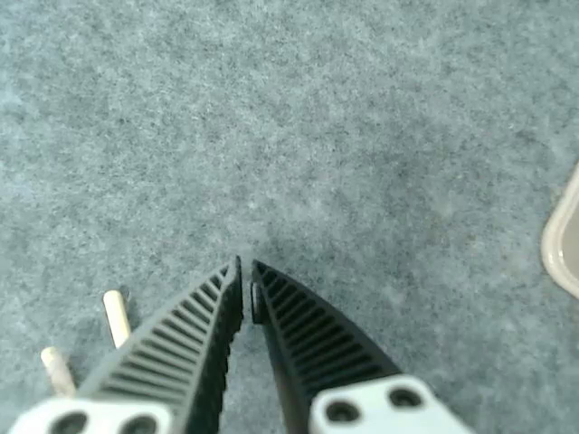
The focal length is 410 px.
measured depth of the spot at pixel (80, 407) (inches) = 2.9
sensor-to-spot at pixel (65, 53) distance (inches) = 6.5
depth offset the spot at pixel (510, 256) relative to the spot at pixel (133, 347) (inches) = 3.3
the spot at pixel (227, 337) z-depth (inches) = 4.5
lens-to-spot at pixel (334, 391) distance (inches) = 3.0
distance from camera to the spot at pixel (270, 316) (inches) = 4.1
